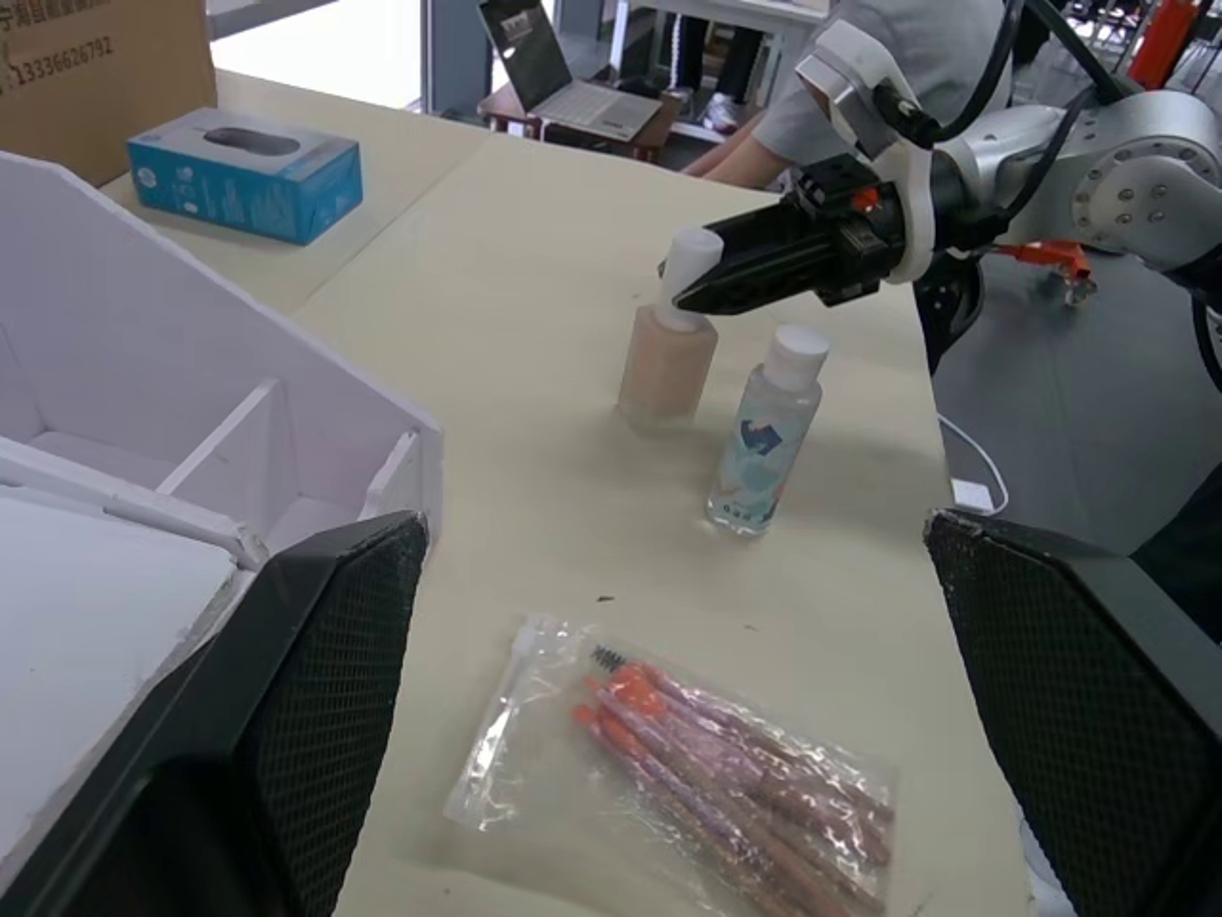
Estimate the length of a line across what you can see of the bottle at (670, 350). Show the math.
Real size ≈ 10.7 cm
Opposite edges: (654, 427), (698, 228)
Size in pixels = √((698 - 654)² + (427 - 228)²) = 204 px
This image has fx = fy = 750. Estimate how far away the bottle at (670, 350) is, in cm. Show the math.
Depth = focal length × real size / size in pixels = 750 × 10.7 / 204 = 39.3 cm
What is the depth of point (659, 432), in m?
0.406
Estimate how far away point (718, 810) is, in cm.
25.1
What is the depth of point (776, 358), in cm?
30.1
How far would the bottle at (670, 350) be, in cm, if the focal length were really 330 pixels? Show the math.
Depth = focal length × real size / size in pixels = 330 × 10.7 / 204 = 17.3 cm
